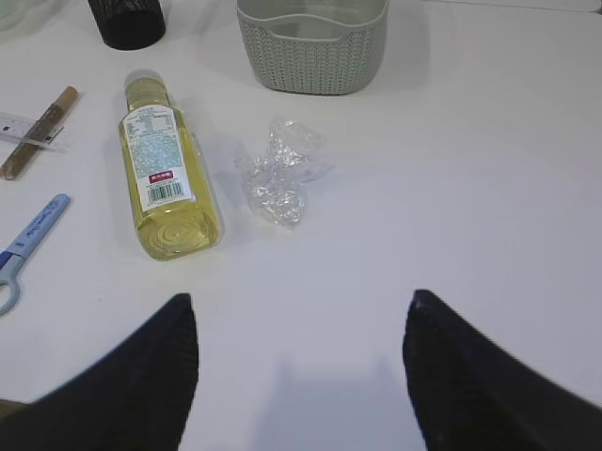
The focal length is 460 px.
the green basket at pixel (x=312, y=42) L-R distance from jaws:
right by 2 cm
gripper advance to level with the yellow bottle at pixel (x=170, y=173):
24 cm
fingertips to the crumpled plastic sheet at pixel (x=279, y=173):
32 cm
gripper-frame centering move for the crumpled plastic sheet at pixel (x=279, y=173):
left by 1 cm, down by 8 cm
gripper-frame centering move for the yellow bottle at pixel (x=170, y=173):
left by 10 cm, down by 5 cm
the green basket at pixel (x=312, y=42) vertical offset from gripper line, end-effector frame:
up by 3 cm
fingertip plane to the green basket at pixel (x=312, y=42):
37 cm
